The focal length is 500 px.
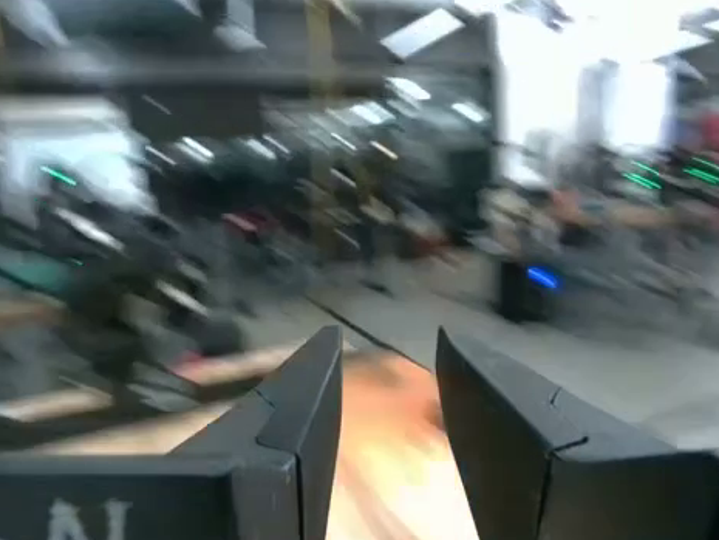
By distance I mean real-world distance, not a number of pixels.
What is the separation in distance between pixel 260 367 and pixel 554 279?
308.2 centimetres

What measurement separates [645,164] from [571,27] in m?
1.192

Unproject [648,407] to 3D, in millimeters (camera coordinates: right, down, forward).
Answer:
(1269, 604, 2219)

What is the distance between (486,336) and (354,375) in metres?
2.618

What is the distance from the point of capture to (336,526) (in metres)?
0.445

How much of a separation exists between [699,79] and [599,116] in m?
0.733

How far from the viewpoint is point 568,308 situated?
3.493 metres

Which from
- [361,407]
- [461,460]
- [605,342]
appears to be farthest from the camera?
[605,342]

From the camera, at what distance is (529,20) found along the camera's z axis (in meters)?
3.727

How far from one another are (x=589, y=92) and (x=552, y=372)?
232.5cm

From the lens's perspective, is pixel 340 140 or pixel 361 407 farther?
pixel 340 140

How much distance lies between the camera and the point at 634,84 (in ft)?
12.599

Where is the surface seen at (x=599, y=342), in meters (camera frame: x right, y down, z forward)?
(1.415, 0.428, 2.987)

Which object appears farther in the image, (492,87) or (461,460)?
(492,87)

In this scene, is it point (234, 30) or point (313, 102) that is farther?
point (313, 102)

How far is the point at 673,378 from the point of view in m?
2.487

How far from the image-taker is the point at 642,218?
3263 millimetres

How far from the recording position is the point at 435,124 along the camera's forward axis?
158.98 inches

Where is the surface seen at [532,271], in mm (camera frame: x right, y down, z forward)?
(1192, 9, 3487)

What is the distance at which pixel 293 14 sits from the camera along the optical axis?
369.6cm

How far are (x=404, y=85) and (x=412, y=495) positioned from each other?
388.6 cm

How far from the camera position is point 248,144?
12.368 feet

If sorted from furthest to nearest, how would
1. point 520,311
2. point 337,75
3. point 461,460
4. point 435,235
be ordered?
point 435,235, point 337,75, point 520,311, point 461,460
